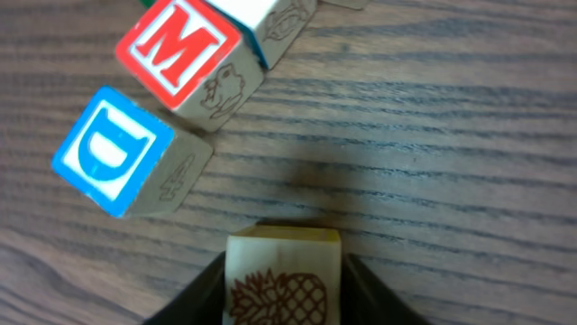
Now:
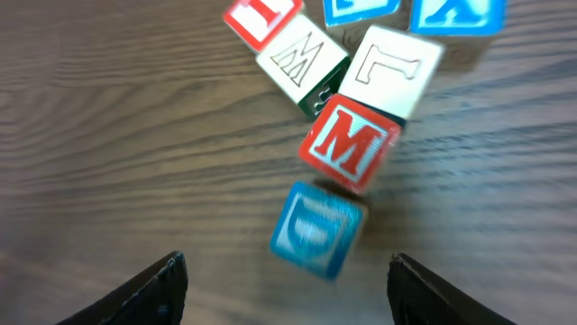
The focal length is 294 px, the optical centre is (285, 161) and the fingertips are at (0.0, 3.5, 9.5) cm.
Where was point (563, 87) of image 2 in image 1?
[443, 45]
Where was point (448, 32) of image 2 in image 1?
out of view
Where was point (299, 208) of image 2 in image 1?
[101, 120]
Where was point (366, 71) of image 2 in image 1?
out of view
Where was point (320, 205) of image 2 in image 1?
[128, 120]
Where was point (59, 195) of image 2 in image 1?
out of view
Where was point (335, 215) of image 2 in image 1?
[144, 133]
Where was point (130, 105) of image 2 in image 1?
out of view
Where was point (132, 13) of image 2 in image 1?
out of view
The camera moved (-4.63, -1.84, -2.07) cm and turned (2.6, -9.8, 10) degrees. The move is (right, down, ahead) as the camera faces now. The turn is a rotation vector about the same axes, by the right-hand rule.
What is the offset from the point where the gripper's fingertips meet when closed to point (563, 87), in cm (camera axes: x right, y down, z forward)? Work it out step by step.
In image 1: (443, 45)
Lens distortion: small
With the camera's turn undone = (443, 45) rotated by (-2.6, 9.8, -10) degrees = (486, 16)
Parallax in x = 486 - 563 = -77 px
Pixels from centre = 486 - 285 = 201 px
Depth = (focal length · move right - pixels from centre · move ahead) / parallax = (294 · (-4.63) - 201 · (-2.07)) / (-77) = (-1361.22 - (-416.07)) / (-77) = -945.15 / (-77) = 12.3 cm
Right of the camera ≈ 11.8 cm
Down from the camera ≈ -3.1 cm
Offset = (right, down, depth) - fingertips = (11.8, -3.1, 12.3) - (0.0, 3.5, 9.5) = (11.8, -6.6, 2.8) cm
Between the fingers? no
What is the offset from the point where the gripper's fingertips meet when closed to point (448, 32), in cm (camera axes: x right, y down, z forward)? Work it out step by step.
In image 1: out of view, so can't triangulate
Depth ≈ 10.7 cm
Right of the camera = (x - centre x) · depth / focal length = (448 - 285) · 10.7 / 294 = 5.9 cm
Down from the camera = (y - centre y) · depth / focal length = (32 - 161) · 10.7 / 294 = -4.7 cm
Offset = (right, down, depth) - fingertips = (5.9, -4.7, 10.7) - (0.0, 3.5, 9.5) = (5.9, -8.2, 1.2) cm
Between the fingers? no
